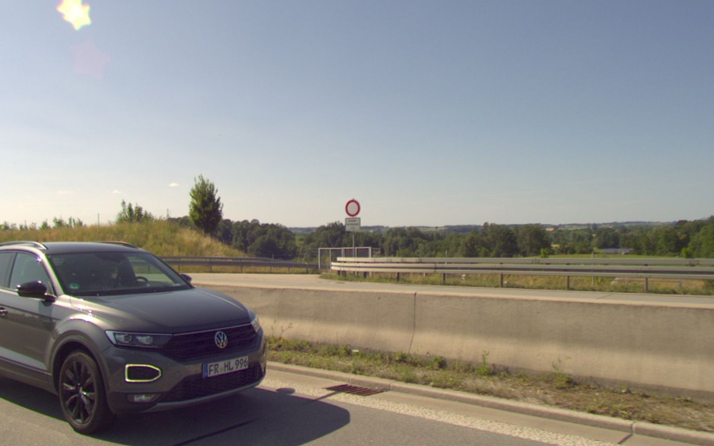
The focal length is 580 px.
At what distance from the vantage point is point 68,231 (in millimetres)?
49681

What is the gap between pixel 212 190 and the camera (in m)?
44.5

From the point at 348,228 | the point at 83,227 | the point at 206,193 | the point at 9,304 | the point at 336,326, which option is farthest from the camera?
the point at 83,227

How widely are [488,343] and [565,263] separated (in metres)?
12.5

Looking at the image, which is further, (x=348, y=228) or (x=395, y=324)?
(x=348, y=228)

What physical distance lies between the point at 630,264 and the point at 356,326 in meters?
12.2

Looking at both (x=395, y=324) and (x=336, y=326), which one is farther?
(x=336, y=326)

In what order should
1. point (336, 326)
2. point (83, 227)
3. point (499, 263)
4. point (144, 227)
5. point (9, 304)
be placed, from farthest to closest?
point (83, 227) → point (144, 227) → point (499, 263) → point (336, 326) → point (9, 304)

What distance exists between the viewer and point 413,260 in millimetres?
21170

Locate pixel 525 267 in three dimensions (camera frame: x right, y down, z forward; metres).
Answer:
(5.09, 1.34, 18.69)

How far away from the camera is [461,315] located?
7.05 meters

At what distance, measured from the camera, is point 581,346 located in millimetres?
6316

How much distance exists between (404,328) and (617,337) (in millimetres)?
2352

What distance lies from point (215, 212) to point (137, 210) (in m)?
11.2

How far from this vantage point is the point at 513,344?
264 inches

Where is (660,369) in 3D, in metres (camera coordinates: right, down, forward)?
(2.80, 1.34, 5.84)

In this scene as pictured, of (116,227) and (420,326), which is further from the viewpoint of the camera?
(116,227)

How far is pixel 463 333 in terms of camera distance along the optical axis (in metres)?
6.99

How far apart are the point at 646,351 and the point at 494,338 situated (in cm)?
147

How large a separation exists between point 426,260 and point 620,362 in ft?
48.7

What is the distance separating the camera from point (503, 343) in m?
6.74

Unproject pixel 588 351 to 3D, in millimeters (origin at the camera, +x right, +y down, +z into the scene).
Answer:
(2315, 1270, 6237)

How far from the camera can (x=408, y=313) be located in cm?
739
